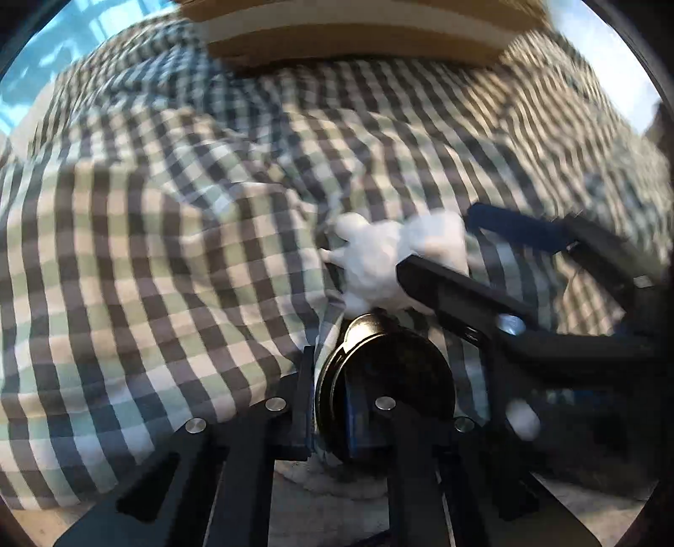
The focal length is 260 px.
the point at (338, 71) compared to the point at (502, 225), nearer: the point at (502, 225)
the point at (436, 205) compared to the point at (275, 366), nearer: the point at (275, 366)
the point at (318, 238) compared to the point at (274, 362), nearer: the point at (274, 362)
